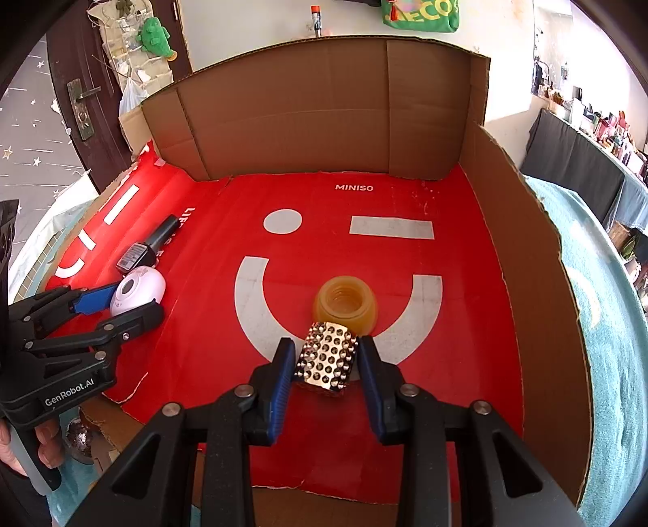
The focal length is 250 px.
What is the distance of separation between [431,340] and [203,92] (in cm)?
29.1

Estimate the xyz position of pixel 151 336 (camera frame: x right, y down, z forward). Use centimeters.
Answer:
(-12.3, 3.9, 14.3)

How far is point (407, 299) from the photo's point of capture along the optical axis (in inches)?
5.73

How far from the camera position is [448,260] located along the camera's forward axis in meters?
0.157

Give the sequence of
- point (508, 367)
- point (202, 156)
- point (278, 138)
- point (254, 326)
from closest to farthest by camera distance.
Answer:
1. point (508, 367)
2. point (254, 326)
3. point (278, 138)
4. point (202, 156)

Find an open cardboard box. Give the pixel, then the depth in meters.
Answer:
(307, 113), 0.187 meters

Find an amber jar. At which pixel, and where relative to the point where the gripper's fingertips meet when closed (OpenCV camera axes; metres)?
(344, 302), offset (0.009, -0.026, 0.001)

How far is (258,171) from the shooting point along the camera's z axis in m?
0.249

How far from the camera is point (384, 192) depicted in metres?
0.210

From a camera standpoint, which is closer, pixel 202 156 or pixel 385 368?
pixel 385 368

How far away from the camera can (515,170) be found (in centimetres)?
9.4

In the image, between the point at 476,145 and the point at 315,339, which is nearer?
the point at 315,339

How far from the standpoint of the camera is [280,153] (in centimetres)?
22.6

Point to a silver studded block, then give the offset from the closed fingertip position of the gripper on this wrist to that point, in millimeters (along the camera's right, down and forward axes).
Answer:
[327, 358], offset (0, -3, -23)

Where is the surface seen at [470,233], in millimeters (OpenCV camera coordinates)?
(103, -34, 152)

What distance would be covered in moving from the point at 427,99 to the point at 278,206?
163mm

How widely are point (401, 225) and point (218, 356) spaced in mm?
160

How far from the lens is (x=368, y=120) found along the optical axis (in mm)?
182

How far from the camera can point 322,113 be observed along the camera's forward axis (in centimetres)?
18.5

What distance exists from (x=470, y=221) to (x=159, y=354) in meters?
0.237
